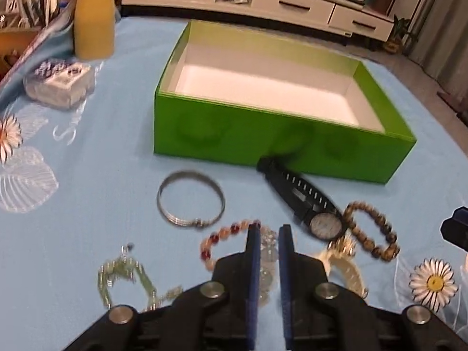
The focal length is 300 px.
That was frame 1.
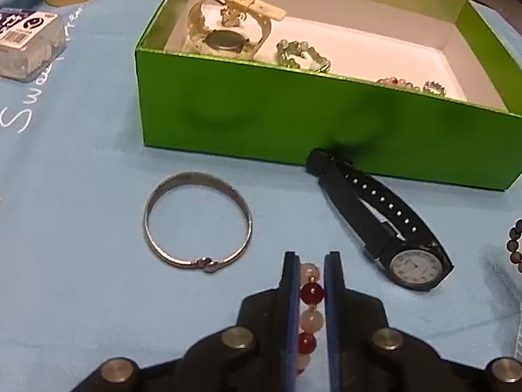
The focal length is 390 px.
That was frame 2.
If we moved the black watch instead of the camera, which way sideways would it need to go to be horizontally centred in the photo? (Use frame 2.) Left
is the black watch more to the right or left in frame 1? Right
